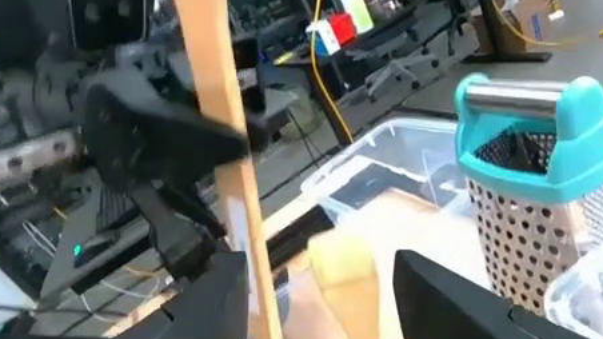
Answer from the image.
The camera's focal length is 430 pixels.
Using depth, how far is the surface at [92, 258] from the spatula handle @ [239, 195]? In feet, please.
Roughly 3.2ft.
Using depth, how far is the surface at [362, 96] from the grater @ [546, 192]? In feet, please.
Roughly 11.9ft.
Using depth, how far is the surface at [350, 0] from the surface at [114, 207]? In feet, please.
Roughly 6.1ft.
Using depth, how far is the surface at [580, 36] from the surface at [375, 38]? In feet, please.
Roughly 4.7ft.
